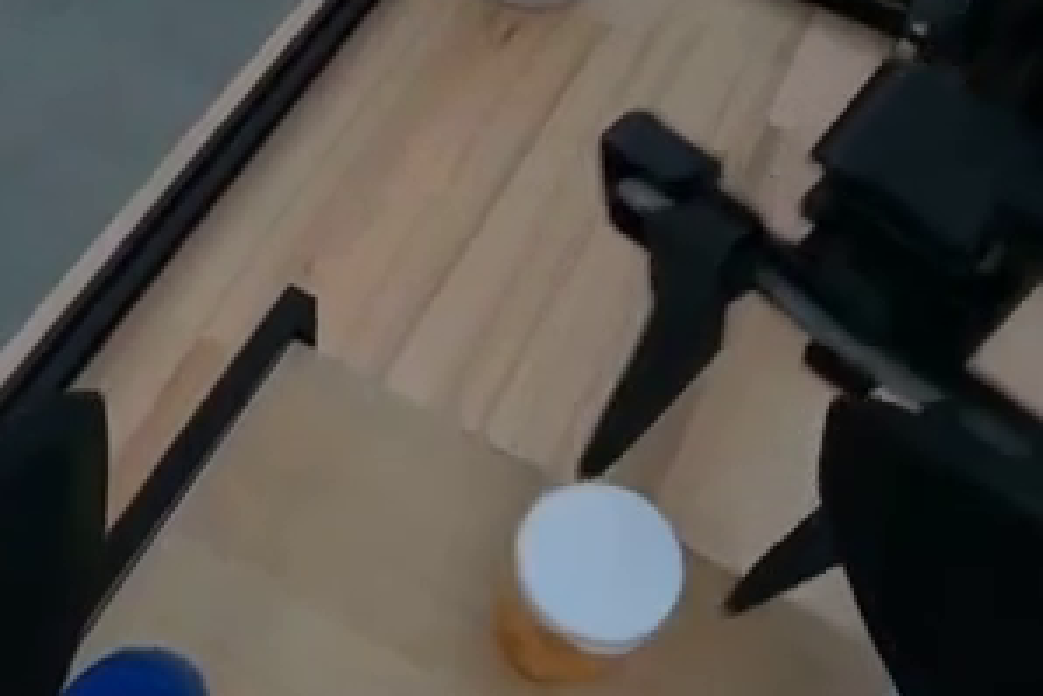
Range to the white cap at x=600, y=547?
approximately 311mm
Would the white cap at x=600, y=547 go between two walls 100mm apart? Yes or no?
yes
